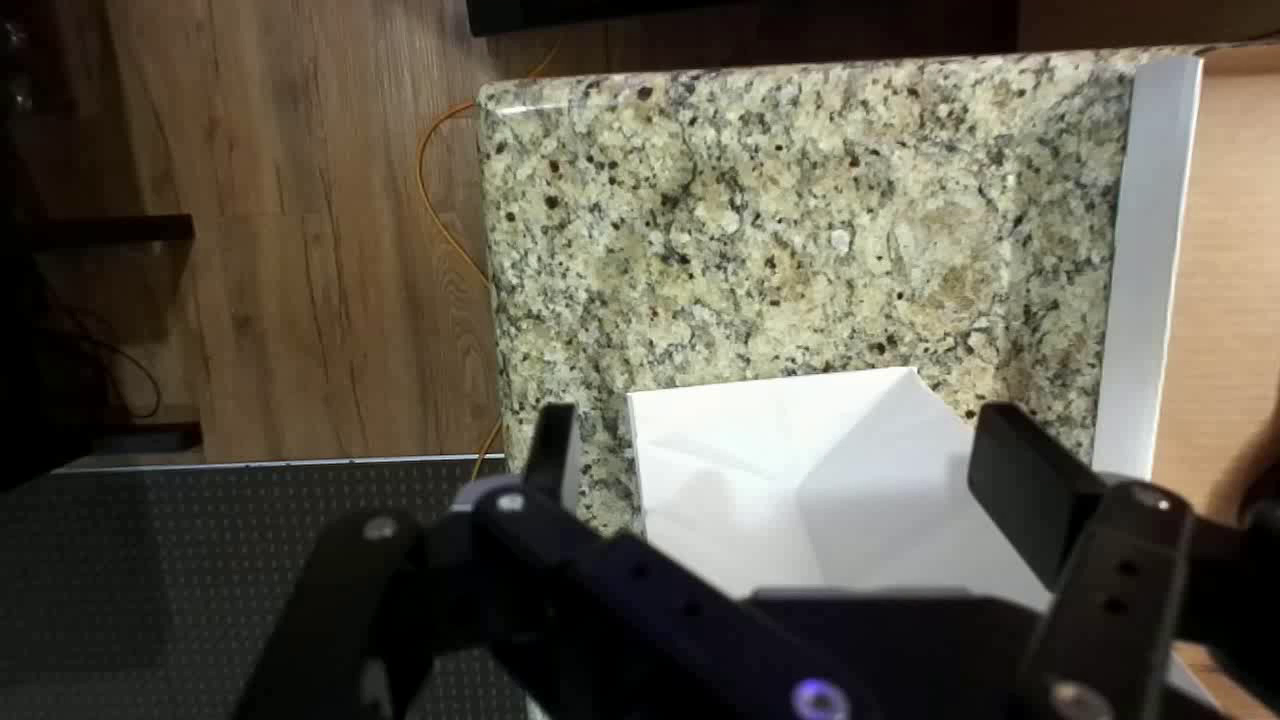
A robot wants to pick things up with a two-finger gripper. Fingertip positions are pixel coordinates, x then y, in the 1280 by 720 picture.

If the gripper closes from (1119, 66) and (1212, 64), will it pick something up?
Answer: No

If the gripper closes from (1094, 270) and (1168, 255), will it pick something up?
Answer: Yes

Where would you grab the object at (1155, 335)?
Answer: [[1079, 220], [1183, 316]]

